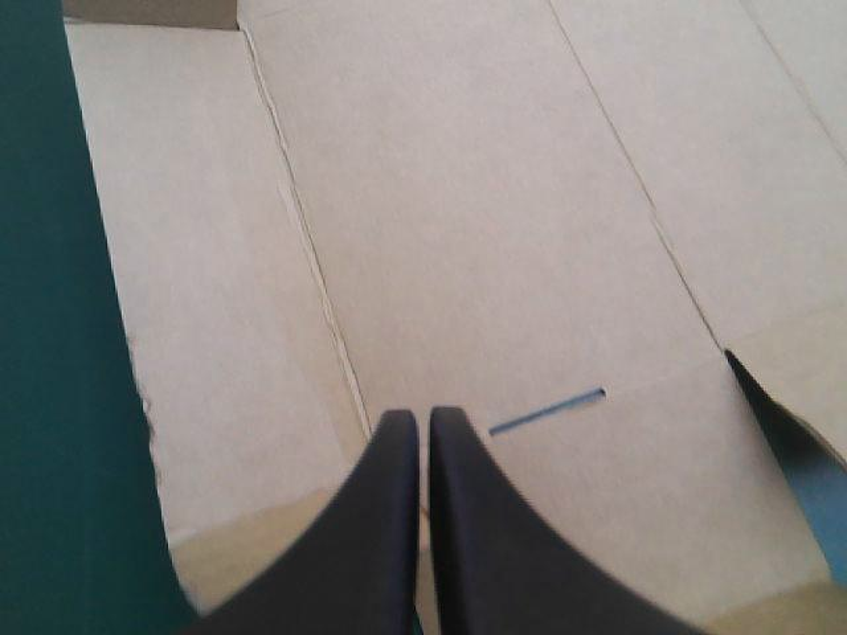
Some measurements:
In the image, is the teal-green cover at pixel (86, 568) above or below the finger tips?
Below.
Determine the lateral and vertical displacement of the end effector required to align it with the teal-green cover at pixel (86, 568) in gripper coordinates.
6.4 inches left, 6.9 inches down.
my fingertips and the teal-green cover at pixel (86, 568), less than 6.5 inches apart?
Nope.
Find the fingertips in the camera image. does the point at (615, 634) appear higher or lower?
Lower.
